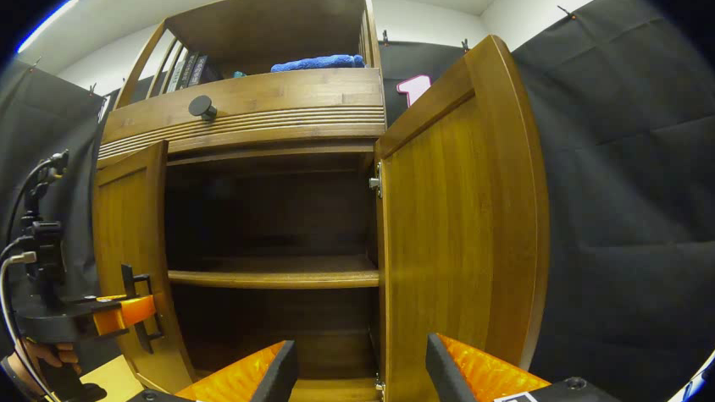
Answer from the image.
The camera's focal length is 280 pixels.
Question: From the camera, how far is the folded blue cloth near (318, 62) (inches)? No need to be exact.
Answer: 18 in.

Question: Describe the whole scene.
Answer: A wooden cabinet stands with both doors swung open, showing dark, empty-looking shelves inside. Above the doors is a drawer with a round dark knob, and an open shelf on top holds some books and a blue item. Black sheets hang on the walls around it, and gripper parts with orange pieces are visible at the bottom and left.

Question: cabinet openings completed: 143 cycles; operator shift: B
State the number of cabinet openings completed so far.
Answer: 143 cycles

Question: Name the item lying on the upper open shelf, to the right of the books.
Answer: A blue cloth

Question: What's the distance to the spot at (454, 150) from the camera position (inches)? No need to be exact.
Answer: 7 in.

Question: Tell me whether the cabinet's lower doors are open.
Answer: Yes, the cabinet's lower doors are open.

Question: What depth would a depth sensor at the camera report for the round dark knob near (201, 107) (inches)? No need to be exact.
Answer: 14 in.

